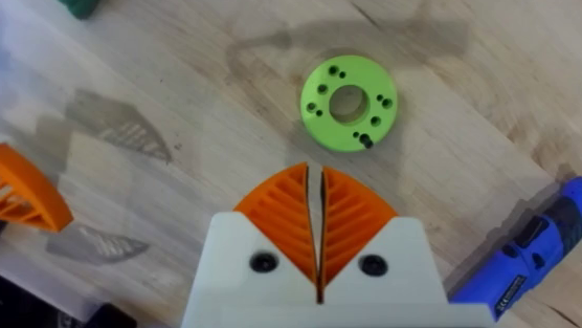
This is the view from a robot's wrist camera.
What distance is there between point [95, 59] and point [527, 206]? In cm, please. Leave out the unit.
45.9
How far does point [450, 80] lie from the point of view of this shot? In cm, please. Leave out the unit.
36.1
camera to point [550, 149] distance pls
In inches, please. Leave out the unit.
15.0
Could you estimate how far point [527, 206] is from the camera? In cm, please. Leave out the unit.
40.2
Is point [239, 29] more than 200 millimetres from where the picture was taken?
yes
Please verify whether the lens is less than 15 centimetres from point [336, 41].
no
